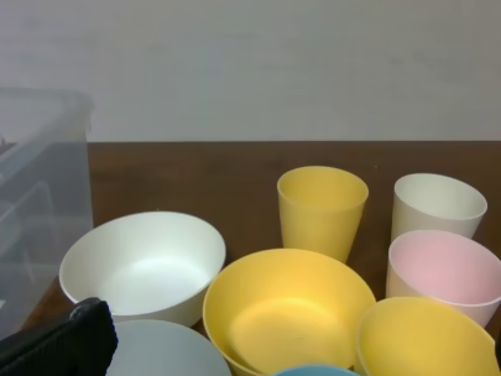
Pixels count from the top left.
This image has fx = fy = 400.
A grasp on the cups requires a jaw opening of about 70 mm.
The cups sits 311 mm from the camera.
